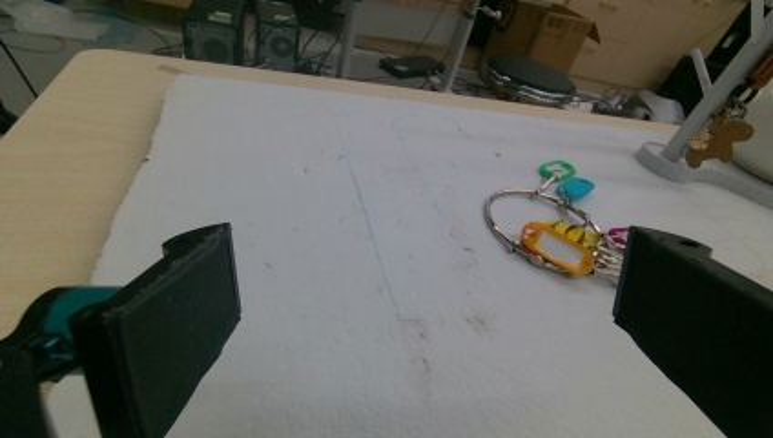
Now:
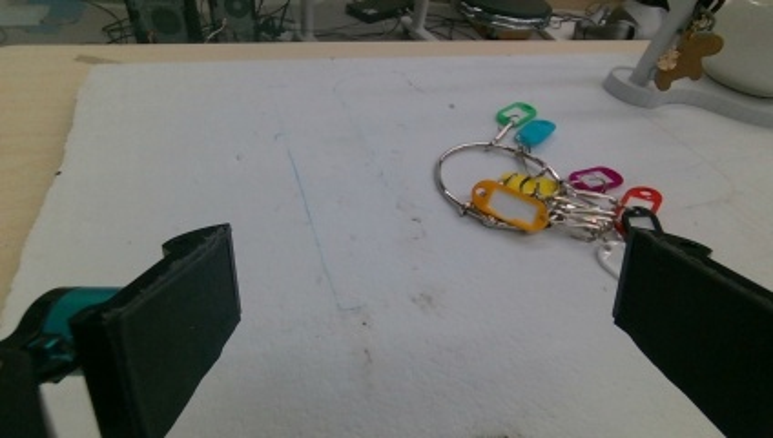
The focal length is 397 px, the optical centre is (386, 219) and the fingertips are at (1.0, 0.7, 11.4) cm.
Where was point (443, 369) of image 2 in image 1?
[497, 389]
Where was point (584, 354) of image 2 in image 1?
[629, 396]
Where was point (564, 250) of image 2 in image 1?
[606, 298]
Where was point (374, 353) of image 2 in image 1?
[432, 363]
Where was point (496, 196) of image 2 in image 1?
[545, 237]
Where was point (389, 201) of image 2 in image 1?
[443, 229]
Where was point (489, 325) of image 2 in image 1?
[539, 355]
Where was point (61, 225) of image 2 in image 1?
[148, 205]
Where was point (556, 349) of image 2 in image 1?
[603, 387]
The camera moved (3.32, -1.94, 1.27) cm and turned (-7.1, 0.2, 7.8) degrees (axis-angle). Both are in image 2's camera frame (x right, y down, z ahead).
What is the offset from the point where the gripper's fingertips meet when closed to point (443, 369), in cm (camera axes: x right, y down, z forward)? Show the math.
Same point in image 1: (497, 389)
Lens distortion: small
With the camera's turn undone = (497, 389) rotated by (7.1, -0.2, -7.8) degrees = (509, 318)
Shift in x = 509 - 443 = 66 px
Pixels from centre = 509 - 386 = 123 px
Depth = (focal length * move right - pixels from centre * move ahead) / shift = (397 * 3.32 - 123 * 1.27) / 66 = (1318.04 - 156.21) / 66 = 1161.83 / 66 = 17.6 cm
Right of the camera = (x - centre x) * depth / focal length = (443 - 386) * 17.6 / 397 = 2.5 cm
Down from the camera = (y - centre y) * depth / focal length = (369 - 219) * 17.6 / 397 = 6.6 cm
From the fingertips = (right, down, depth) - fingertips = (2.5, 6.6, 17.6) - (1.0, 0.7, 11.4) = (1.5, 5.9, 6.2) cm
If I closed now, would that point be between the fingertips? no
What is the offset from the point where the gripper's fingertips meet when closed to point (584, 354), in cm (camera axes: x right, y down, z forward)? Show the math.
Same point in image 1: (629, 396)
Lens distortion: small
With the camera's turn undone = (629, 396) rotated by (7.1, -0.2, -7.8) degrees = (635, 307)
Shift in x = 635 - 584 = 51 px
Pixels from centre = 635 - 386 = 249 px
Depth = (focal length * move right - pixels from centre * move ahead) / shift = (397 * 3.32 - 249 * 1.27) / 51 = (1318.04 - 316.23) / 51 = 1001.81 / 51 = 19.6 cm
Right of the camera = (x - centre x) * depth / focal length = (584 - 386) * 19.6 / 397 = 9.8 cm
Down from the camera = (y - centre y) * depth / focal length = (354 - 219) * 19.6 / 397 = 6.7 cm
From the fingertips = (right, down, depth) - fingertips = (9.8, 6.7, 19.6) - (1.0, 0.7, 11.4) = (8.8, 6.0, 8.2) cm
If I closed now, would that point be between the fingertips? no
